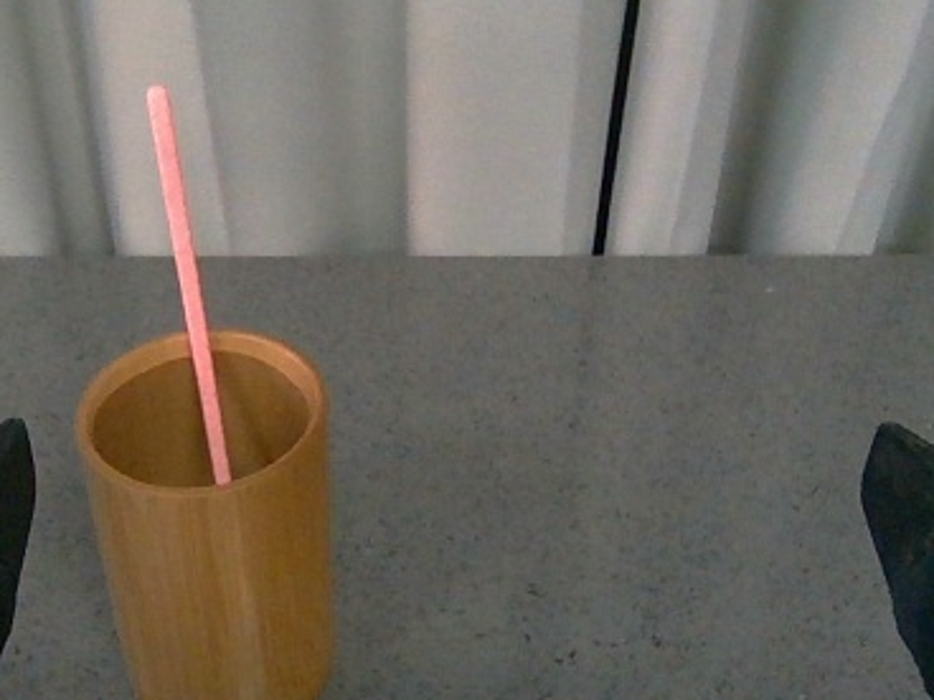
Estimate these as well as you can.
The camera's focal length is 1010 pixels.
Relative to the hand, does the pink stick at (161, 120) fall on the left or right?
Left.
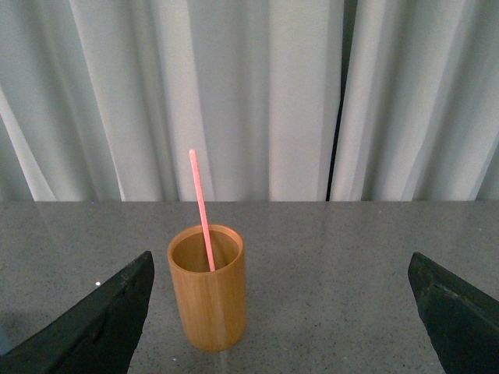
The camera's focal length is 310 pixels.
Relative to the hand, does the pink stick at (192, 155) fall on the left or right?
Left.
